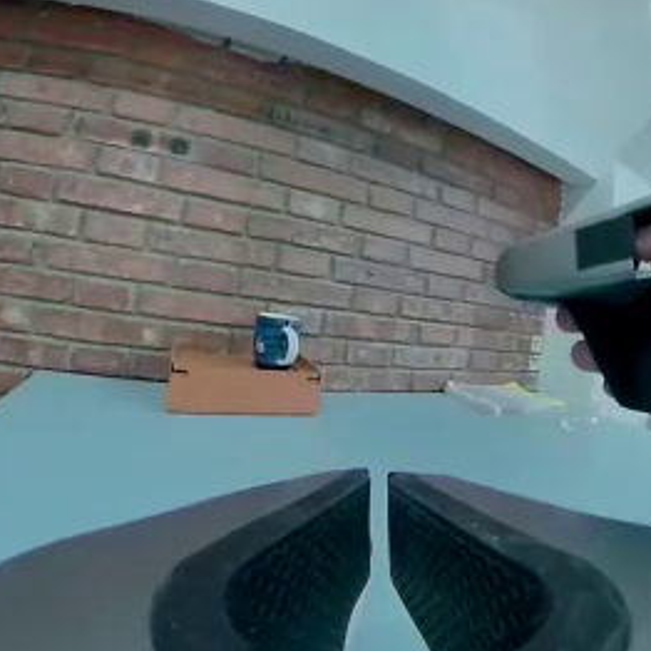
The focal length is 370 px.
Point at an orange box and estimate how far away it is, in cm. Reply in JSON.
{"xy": [207, 378], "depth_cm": 52.3}
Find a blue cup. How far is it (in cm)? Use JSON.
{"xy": [274, 331], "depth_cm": 58.2}
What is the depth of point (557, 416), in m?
0.806
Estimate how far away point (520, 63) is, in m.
0.815
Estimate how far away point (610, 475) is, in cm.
47.6
